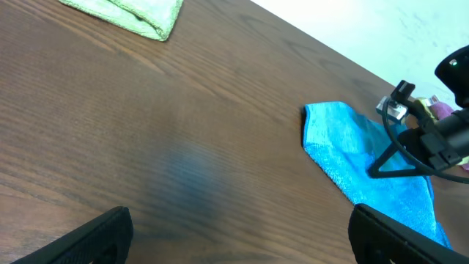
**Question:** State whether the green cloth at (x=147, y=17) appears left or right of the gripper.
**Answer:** I'd say left.

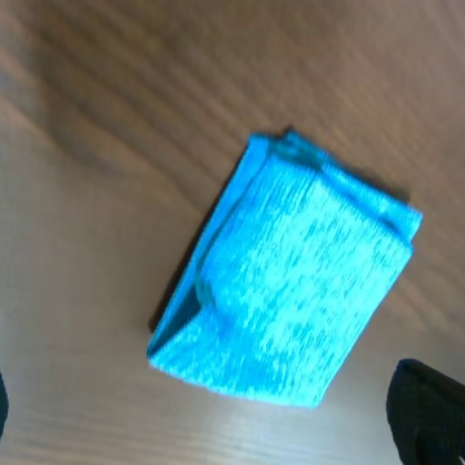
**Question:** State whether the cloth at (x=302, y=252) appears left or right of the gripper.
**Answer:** I'd say right.

